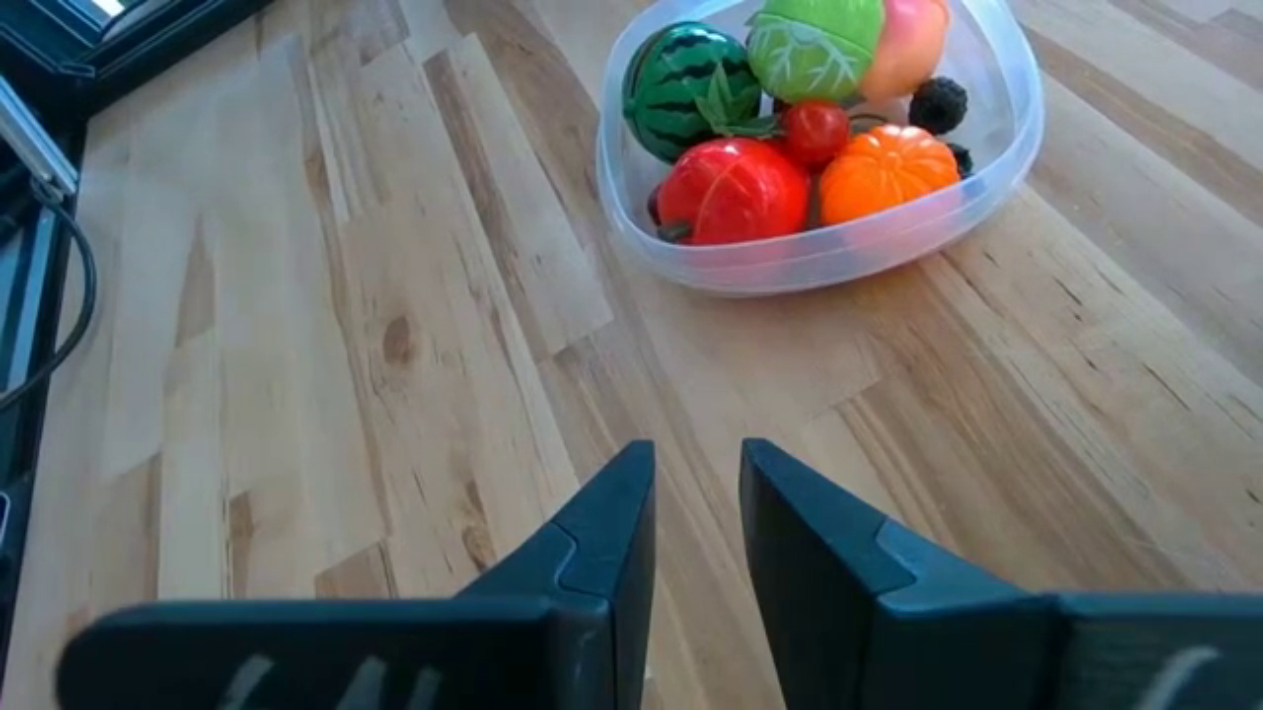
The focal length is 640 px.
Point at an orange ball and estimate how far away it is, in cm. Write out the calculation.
Pixel: (887, 172)
Endpoints: (821, 190), (947, 144)
Span in the image = sqrt((947 - 821)^2 + (190 - 144)^2) = 134 px
True span ≈ 5.2 cm
Distance from the camera = focal length * true span / span in the image = 640 * 5.2 / 134 = 24.8 cm
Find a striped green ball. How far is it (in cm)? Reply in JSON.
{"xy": [689, 83], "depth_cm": 27.6}
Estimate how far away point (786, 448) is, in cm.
25.1
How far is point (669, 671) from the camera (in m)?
0.229
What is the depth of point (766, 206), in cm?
25.7
